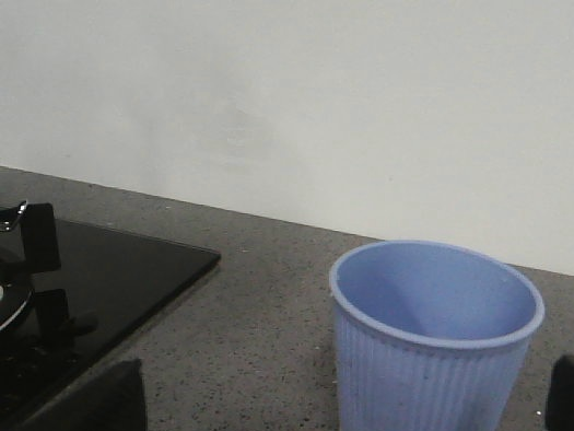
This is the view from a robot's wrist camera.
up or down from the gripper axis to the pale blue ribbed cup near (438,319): down
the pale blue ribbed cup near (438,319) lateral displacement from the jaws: 40mm to the right
